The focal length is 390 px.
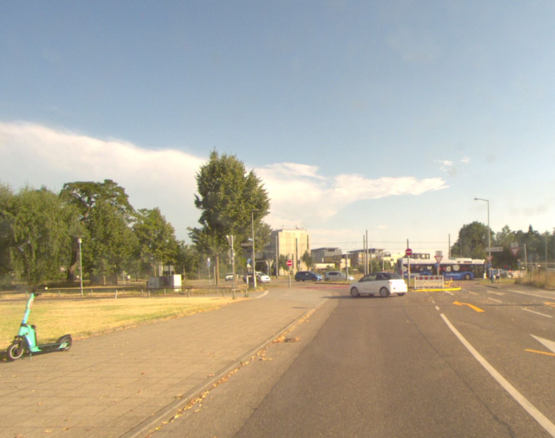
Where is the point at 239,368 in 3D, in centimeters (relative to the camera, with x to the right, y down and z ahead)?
(-61, 259, 677)

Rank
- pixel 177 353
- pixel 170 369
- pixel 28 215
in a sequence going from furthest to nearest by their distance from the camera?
1. pixel 28 215
2. pixel 177 353
3. pixel 170 369

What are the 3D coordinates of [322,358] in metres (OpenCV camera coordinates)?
(0.89, 2.70, 7.29)

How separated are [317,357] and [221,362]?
1783 mm

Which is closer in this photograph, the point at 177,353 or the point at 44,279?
the point at 177,353

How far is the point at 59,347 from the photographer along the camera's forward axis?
8.04 meters

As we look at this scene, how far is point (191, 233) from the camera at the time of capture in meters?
34.6

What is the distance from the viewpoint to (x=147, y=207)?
2415 inches

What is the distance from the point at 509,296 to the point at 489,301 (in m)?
4.25

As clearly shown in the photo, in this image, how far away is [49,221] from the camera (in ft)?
148

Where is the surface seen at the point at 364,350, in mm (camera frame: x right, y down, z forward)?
(1831, 2739, 7700)

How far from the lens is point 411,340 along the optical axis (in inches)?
331

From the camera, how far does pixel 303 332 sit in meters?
10.9

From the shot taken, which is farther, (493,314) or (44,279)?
(44,279)

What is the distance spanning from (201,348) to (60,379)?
8.93ft

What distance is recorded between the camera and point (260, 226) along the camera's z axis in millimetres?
46896

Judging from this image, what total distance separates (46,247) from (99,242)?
15.0 feet

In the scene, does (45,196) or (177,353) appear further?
(45,196)

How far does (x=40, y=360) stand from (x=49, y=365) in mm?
540

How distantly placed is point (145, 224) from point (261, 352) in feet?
177

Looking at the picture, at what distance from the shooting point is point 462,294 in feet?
72.3

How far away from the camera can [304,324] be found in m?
12.5

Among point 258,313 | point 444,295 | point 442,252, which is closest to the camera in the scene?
point 258,313
